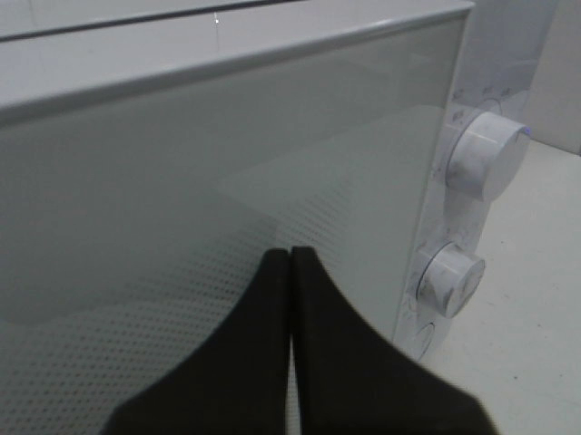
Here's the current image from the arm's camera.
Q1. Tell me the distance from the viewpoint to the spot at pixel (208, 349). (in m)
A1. 0.074 m

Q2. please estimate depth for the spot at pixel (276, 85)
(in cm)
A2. 10.3 cm

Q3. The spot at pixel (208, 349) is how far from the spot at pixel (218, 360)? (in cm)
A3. 0.4 cm

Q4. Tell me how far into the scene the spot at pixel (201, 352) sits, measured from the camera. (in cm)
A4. 7.3 cm

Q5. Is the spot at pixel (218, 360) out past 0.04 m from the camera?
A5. Yes

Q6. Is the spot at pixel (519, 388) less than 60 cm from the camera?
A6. Yes

